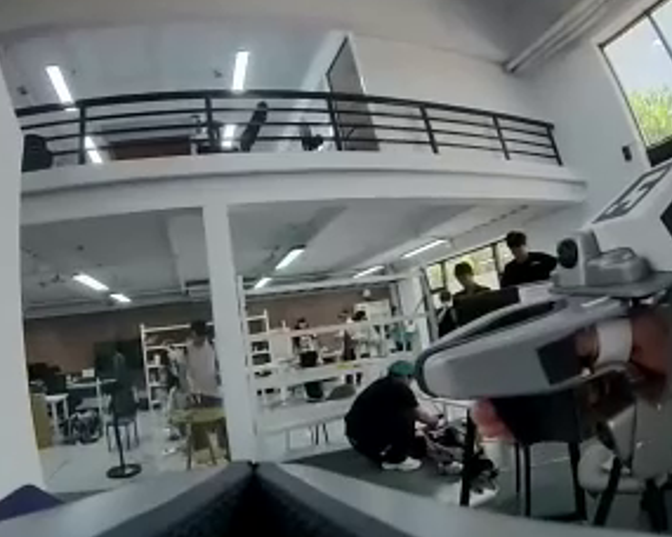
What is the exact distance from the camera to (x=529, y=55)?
4675 millimetres

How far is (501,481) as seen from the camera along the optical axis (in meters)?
2.046

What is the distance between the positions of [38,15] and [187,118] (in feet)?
7.735

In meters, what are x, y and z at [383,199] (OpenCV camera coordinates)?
(0.457, -0.663, 3.467)

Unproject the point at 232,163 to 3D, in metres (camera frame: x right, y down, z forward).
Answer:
(-0.840, -0.897, 2.855)

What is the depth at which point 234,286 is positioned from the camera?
268.3cm

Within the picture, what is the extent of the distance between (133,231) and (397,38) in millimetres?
3973

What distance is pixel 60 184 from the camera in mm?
2298

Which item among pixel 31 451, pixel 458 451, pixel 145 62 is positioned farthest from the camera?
pixel 145 62

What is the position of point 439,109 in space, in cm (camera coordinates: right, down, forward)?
(124.4, -183.5, 408.3)

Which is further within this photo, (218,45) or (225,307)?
(218,45)

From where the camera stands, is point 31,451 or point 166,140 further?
point 166,140

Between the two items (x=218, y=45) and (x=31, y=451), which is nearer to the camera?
(x=31, y=451)

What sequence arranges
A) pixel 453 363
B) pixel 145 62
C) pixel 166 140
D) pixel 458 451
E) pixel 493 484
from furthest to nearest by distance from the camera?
1. pixel 145 62
2. pixel 166 140
3. pixel 458 451
4. pixel 493 484
5. pixel 453 363

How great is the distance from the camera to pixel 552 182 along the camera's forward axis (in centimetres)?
450.2

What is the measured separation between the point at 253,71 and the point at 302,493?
5.169 m

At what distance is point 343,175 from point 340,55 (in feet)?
6.846

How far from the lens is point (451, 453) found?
2455mm

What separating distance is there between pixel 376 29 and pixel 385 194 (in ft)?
7.845

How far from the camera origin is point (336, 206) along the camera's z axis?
344.2 centimetres

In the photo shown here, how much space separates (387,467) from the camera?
2476 millimetres

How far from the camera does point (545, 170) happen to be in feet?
14.594

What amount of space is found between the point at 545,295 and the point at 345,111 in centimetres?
377.5
